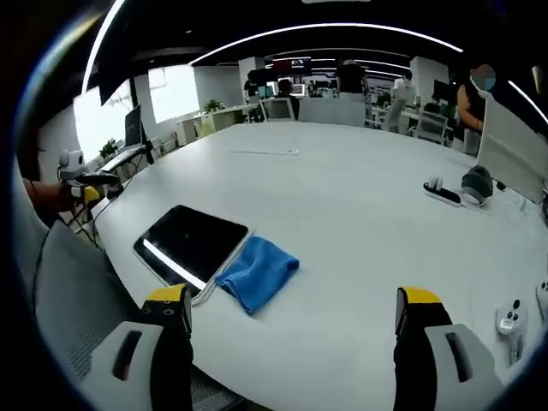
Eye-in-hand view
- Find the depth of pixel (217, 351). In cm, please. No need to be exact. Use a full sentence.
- Seen from the camera, pixel (217, 351) lies at a depth of 14 centimeters.
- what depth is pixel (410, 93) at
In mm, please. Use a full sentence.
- The z-distance from the camera to pixel (410, 93) is 2572 millimeters.
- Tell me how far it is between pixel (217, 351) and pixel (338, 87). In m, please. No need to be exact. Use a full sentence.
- A straight line from pixel (217, 351) to pixel (338, 87) would be 2.74 meters long.
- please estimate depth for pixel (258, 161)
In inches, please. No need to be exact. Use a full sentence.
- The camera is separated from pixel (258, 161) by 23 inches.
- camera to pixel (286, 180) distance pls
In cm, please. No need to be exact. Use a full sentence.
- Pixel (286, 180) appears at a camera distance of 45 centimeters.
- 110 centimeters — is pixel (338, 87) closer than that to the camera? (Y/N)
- N
